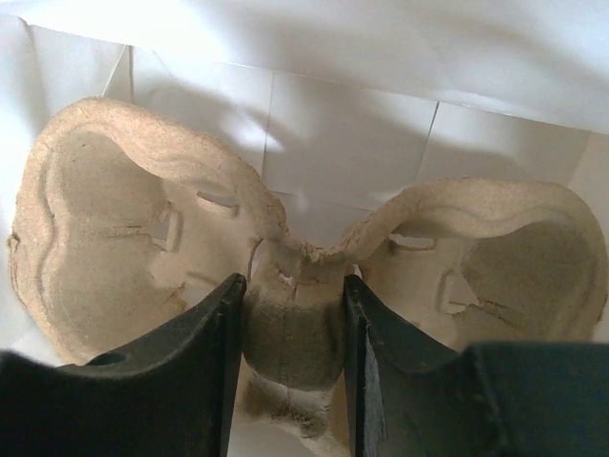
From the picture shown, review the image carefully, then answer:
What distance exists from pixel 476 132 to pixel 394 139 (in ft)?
0.118

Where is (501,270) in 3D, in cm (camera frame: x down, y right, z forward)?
(1.6, 7.4, 15.2)

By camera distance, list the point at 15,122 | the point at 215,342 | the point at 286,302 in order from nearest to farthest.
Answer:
the point at 215,342
the point at 286,302
the point at 15,122

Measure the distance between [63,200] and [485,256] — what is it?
0.516 ft

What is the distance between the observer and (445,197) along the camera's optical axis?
12.5 cm

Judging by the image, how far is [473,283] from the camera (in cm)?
15.9

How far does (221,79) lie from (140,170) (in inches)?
2.41

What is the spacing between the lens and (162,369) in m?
0.063

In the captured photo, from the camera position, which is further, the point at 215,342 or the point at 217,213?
the point at 217,213

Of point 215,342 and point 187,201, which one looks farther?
point 187,201

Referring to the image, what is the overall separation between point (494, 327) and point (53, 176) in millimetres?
173

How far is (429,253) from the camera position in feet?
0.519

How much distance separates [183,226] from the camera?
17.6 cm

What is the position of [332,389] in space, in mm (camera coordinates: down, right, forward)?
(52, 9, 131)

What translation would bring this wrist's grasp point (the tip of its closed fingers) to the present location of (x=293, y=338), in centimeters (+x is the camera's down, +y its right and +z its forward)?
(1.3, 0.1, -2.7)

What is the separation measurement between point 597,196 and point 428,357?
16.3 cm

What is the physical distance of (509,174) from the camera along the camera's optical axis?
187 millimetres

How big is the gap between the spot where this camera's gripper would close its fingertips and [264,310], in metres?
0.028

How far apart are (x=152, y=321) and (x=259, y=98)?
4.31 inches

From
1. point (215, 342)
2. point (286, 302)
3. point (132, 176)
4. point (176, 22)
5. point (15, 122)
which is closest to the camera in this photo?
point (215, 342)

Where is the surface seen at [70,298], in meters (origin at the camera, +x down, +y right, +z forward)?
(0.027, -0.090, 0.160)

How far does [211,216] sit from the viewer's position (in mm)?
168

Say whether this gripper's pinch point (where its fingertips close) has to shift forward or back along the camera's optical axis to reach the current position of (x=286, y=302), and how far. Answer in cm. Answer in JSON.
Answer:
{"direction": "back", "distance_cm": 2.8}

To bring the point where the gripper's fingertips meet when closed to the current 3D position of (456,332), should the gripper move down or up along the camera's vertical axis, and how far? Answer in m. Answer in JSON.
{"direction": "down", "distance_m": 0.023}

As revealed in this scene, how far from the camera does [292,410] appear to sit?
0.436 ft

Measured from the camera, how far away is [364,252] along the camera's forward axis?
0.402 ft
